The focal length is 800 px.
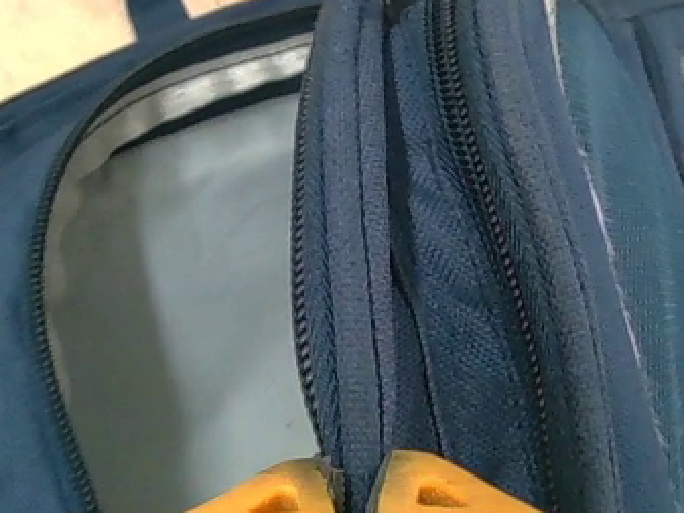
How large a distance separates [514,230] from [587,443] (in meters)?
0.029

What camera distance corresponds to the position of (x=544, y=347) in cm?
10.4

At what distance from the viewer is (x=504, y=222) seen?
0.107m

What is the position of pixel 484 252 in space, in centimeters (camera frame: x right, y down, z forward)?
(2.0, -0.1, 11.0)

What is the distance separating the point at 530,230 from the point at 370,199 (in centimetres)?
2.2

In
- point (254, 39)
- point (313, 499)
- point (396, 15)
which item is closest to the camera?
point (313, 499)

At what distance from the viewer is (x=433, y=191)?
113mm

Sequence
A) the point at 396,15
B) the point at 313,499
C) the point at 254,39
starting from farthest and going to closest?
the point at 254,39 → the point at 396,15 → the point at 313,499

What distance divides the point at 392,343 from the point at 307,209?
0.78 inches

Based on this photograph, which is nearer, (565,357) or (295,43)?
(565,357)

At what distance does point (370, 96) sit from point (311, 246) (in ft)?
0.078

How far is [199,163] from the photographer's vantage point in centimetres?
19.9

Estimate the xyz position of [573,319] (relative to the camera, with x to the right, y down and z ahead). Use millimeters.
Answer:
(30, 8, 102)

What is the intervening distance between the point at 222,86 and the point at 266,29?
1.7 cm

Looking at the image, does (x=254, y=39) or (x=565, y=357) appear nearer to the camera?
(x=565, y=357)

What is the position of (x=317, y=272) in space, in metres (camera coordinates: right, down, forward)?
(-0.003, 0.002, 0.096)

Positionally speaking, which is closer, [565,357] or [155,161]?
[565,357]

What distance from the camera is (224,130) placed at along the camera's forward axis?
0.198 metres

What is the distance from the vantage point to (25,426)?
0.152 m

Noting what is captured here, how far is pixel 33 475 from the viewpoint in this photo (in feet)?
0.493

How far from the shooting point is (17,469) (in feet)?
0.496

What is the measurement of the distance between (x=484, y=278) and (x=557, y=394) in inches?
0.72

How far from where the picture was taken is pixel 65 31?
11.91 inches
